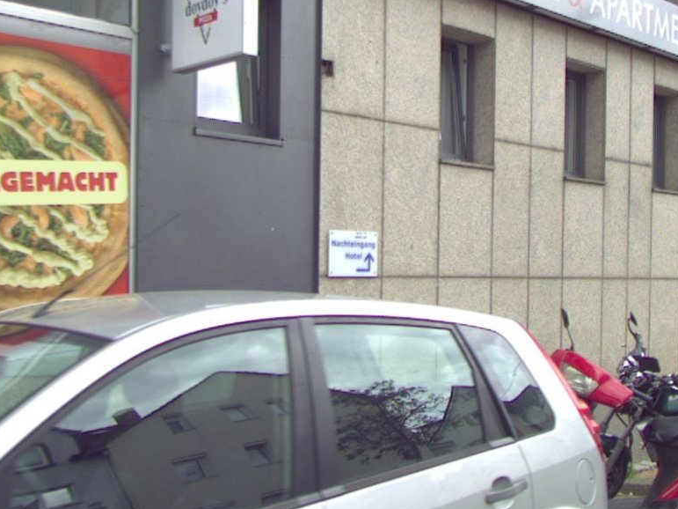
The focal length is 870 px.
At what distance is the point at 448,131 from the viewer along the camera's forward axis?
9.73 meters

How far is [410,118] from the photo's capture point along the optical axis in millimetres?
8454

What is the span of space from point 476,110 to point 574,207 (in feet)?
5.85

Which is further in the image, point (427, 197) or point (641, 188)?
point (641, 188)

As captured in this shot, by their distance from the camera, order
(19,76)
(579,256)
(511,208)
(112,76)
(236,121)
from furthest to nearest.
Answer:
1. (579,256)
2. (511,208)
3. (236,121)
4. (112,76)
5. (19,76)

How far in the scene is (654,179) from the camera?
12.2 metres

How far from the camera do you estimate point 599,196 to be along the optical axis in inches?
421

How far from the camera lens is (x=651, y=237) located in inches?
453

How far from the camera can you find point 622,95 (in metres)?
11.0

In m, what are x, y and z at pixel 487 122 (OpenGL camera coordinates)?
(1.58, 1.34, -9.40)

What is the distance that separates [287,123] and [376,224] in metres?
1.34

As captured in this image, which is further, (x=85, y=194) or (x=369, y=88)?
(x=369, y=88)

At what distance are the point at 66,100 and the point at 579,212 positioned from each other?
6.39 metres

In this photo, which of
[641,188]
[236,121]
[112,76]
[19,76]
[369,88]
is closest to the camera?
[19,76]

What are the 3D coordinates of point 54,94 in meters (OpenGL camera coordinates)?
(-2.02, 1.09, -6.15)

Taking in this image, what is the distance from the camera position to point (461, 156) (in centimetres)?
893

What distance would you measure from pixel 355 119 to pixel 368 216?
2.81 feet

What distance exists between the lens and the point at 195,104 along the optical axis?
24.5 ft

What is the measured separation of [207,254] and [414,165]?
2.49 metres

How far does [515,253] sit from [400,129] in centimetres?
211

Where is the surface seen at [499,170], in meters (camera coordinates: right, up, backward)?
(1.69, 0.85, -9.32)

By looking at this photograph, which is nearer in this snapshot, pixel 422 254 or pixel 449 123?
pixel 422 254

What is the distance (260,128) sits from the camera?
7582mm
